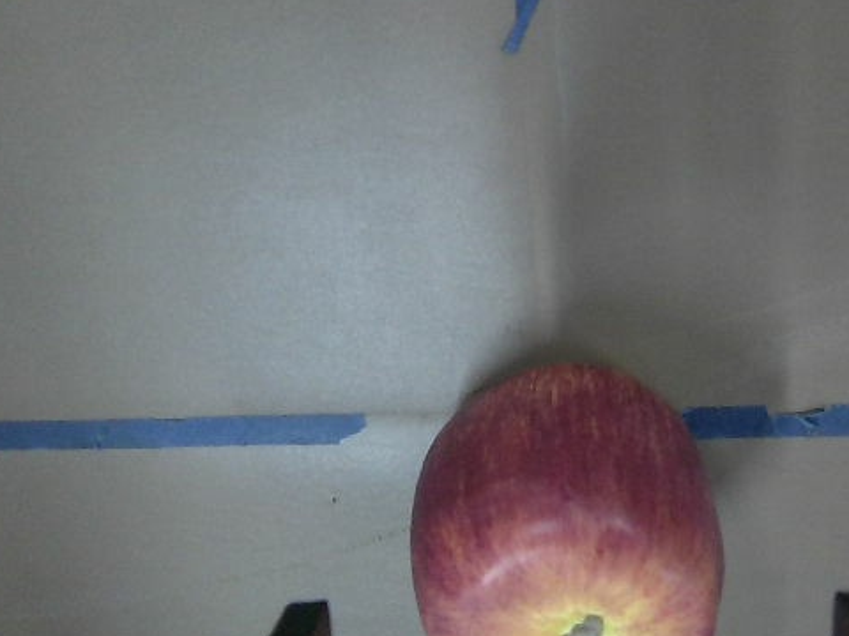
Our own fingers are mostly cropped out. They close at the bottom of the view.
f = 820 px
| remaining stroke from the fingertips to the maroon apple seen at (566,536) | 1.2 centimetres. |
